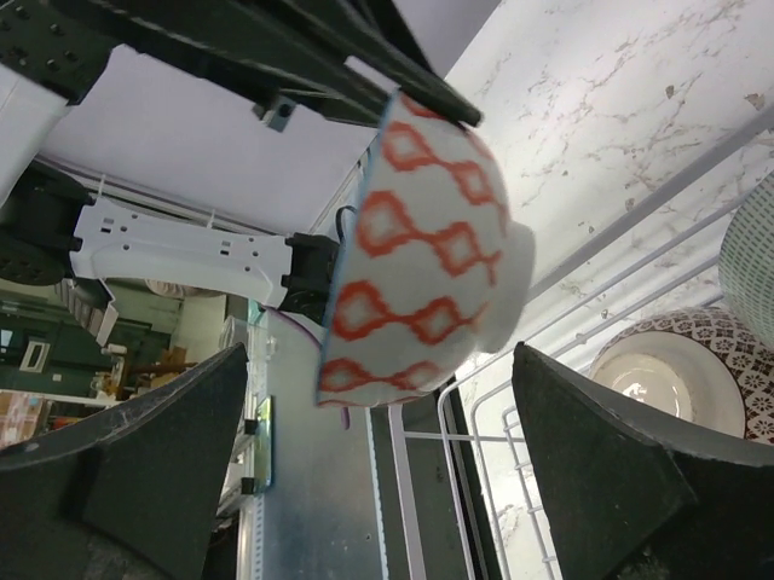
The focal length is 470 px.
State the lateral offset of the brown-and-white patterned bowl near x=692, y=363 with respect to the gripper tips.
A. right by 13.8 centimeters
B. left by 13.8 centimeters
A
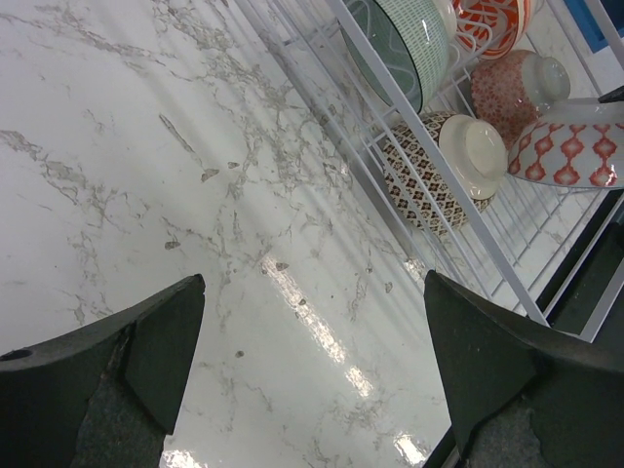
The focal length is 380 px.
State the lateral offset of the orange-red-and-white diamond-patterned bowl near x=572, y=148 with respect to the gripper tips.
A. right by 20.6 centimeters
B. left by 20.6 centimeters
A
